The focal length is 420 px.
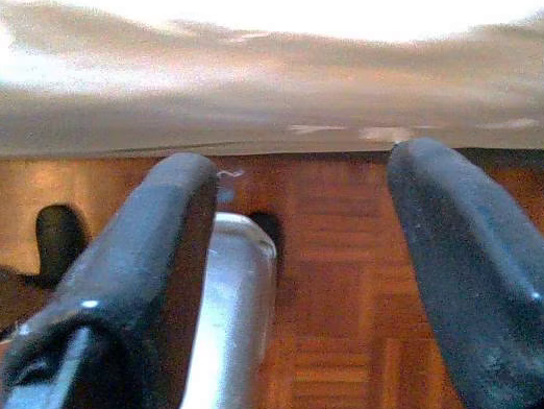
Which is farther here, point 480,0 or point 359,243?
point 359,243

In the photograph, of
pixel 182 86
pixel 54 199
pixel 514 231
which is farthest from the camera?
pixel 54 199

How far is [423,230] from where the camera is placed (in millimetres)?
80

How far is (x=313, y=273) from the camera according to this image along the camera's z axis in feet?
2.837

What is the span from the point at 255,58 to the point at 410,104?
103mm

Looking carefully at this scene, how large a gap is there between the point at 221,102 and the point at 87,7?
3.47 inches

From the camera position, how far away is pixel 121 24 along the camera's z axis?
0.738 feet

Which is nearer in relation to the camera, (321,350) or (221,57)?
(221,57)

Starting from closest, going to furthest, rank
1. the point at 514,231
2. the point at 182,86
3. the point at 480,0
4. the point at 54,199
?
1. the point at 514,231
2. the point at 480,0
3. the point at 182,86
4. the point at 54,199

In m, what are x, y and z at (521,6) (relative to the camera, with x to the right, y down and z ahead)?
(0.132, -0.105, 0.210)

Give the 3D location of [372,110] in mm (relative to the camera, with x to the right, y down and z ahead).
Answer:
(65, -61, 266)

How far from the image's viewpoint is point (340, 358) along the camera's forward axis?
2.908ft

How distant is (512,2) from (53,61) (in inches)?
10.12

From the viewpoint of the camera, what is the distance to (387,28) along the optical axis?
219mm

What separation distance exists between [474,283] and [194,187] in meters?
0.050

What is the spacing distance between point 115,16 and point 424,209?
21.0cm

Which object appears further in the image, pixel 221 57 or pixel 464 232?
pixel 221 57

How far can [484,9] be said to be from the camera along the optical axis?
0.211 m

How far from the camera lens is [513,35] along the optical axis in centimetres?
22.1

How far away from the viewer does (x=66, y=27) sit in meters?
0.230

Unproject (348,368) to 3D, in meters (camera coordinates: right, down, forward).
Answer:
(0.164, 0.353, 0.889)

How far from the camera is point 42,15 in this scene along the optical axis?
0.228m
